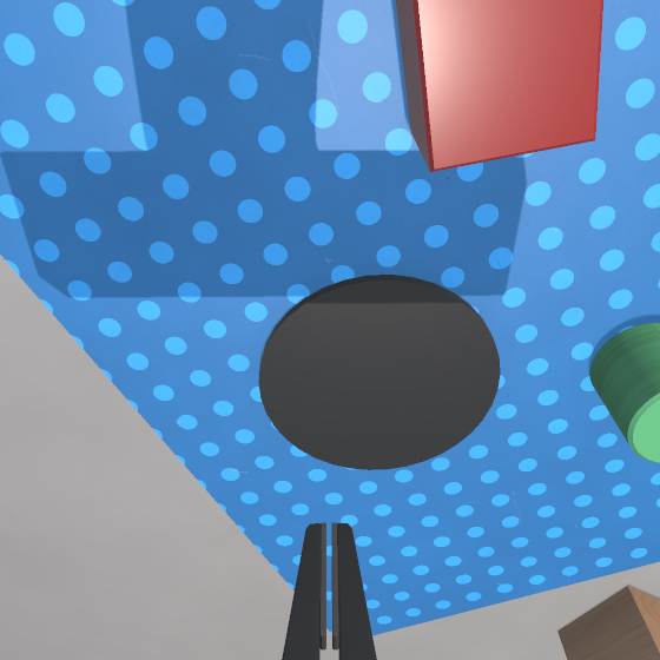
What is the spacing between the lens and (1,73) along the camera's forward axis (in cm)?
15.3

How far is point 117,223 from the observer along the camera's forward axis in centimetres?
17.6

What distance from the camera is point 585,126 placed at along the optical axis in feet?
0.411

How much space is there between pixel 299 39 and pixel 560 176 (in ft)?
0.275

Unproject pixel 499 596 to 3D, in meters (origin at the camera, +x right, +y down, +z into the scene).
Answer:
(0.085, 0.134, 0.288)

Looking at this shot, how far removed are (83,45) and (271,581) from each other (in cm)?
23.8

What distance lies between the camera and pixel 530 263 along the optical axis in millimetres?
185

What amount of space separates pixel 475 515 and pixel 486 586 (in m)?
0.055

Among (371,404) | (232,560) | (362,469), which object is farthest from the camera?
(232,560)

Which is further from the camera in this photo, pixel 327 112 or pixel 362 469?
pixel 362 469

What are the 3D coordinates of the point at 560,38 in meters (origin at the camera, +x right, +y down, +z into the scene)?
(0.046, -0.059, 0.116)

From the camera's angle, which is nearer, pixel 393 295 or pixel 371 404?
pixel 393 295

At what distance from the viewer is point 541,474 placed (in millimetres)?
239

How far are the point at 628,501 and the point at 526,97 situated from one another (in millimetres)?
198

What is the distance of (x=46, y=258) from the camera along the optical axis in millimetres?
183

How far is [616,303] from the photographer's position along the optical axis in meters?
0.194

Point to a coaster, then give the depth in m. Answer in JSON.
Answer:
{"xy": [378, 373], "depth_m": 0.204}

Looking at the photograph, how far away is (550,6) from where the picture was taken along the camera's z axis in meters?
0.113

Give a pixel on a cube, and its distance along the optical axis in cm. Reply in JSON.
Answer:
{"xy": [499, 76], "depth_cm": 12.0}
